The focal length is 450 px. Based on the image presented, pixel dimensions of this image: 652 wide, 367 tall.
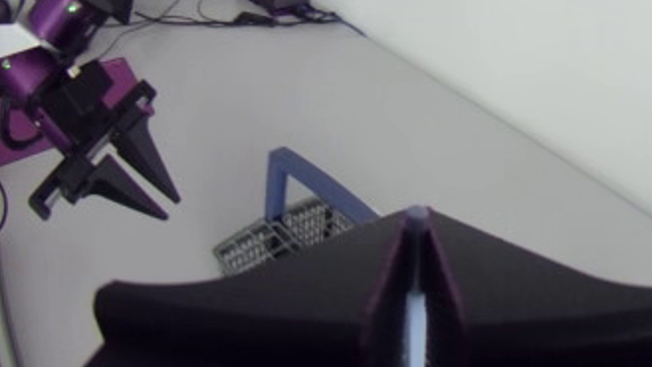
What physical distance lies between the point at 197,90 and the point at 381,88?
36.5 cm

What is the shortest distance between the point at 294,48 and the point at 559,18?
575 millimetres

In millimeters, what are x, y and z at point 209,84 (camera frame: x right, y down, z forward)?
(-231, -182, 843)

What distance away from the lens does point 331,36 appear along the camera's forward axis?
1050 mm

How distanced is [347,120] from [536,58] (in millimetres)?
361

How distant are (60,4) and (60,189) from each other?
14.1 centimetres

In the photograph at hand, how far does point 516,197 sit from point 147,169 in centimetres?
53.3

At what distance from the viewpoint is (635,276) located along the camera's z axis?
53.3 cm

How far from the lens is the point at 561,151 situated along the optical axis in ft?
2.480

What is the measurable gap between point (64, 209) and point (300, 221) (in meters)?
0.371

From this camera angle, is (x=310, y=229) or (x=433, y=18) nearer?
(x=310, y=229)

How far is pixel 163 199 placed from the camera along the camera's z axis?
60.7 centimetres

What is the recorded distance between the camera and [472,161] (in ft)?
2.369

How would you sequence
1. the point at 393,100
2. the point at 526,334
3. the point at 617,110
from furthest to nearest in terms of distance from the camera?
the point at 393,100, the point at 617,110, the point at 526,334

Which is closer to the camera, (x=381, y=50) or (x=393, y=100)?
(x=393, y=100)

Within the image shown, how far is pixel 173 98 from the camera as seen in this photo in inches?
31.33

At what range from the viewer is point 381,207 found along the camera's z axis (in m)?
0.634

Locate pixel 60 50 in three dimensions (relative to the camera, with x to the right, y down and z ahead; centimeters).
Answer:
(-21.9, -9.2, 30.6)

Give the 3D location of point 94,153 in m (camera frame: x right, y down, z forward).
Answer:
(-0.202, -0.017, 0.354)

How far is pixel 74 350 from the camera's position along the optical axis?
421 mm

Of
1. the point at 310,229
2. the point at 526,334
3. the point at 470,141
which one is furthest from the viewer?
the point at 470,141

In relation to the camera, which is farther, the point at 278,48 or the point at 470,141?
the point at 278,48

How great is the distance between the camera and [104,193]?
13.85 inches
